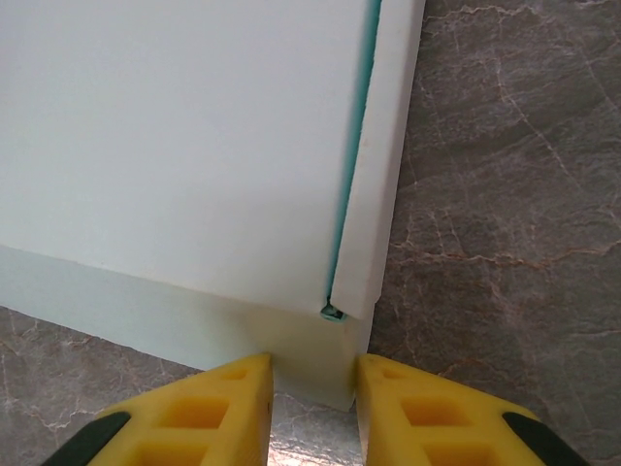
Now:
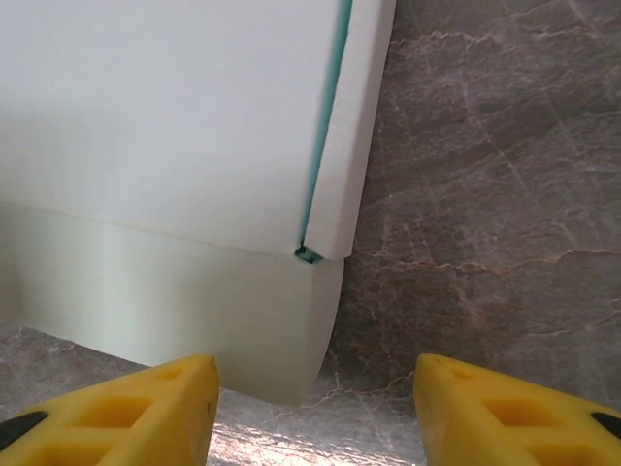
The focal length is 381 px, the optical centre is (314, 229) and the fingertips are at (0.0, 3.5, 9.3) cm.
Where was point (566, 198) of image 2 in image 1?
[615, 182]
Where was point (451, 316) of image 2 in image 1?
[483, 313]
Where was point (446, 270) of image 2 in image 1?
[478, 262]
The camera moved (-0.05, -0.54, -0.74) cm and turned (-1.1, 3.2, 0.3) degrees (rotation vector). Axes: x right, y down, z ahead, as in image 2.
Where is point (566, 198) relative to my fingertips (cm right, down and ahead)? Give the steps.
Same point in image 1: (615, 182)
Lens distortion: small
With the camera's turn undone = (615, 182) rotated by (1.1, -3.2, -0.3) degrees = (582, 175)
Disparity in y = 175 - 198 = -23 px
Pixels from centre = 175 - 229 = -54 px
Depth = (focal length × move down - pixels from centre × move ahead) / disparity = (381 × (-0.54) - (-54) × (-0.74)) / (-23) = (-205.74 - 39.96) / (-23) = -245.7 / (-23) = 10.7 cm
Right of the camera = (x - centre x) × depth / focal length = (566 - 314) × 10.7 / 381 = 7.1 cm
Down from the camera = (y - centre y) × depth / focal length = (198 - 229) × 10.7 / 381 = -0.9 cm
Offset = (right, down, depth) - fingertips = (7.1, -0.9, 10.7) - (0.0, 3.5, 9.3) = (7.1, -4.4, 1.4) cm
Between the fingers? no
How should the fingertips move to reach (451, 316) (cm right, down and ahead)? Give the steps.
Same point in image 1: (483, 313)
Lens distortion: small
With the camera's turn undone = (483, 313) rotated by (1.1, -3.2, -0.3) degrees = (458, 303)
Disparity in y = 303 - 316 = -13 px
Pixels from centre = 303 - 229 = 74 px
Depth = (focal length × move down - pixels from centre × move ahead) / disparity = (381 × (-0.54) - 74 × (-0.74)) / (-13) = (-205.74 - (-54.76)) / (-13) = -150.98 / (-13) = 11.6 cm
Right of the camera = (x - centre x) × depth / focal length = (451 - 314) × 11.6 / 381 = 4.2 cm
Down from the camera = (y - centre y) × depth / focal length = (316 - 229) × 11.6 / 381 = 2.6 cm
Offset = (right, down, depth) - fingertips = (4.2, 2.6, 11.6) - (0.0, 3.5, 9.3) = (4.2, -0.9, 2.3) cm
Between the fingers? no
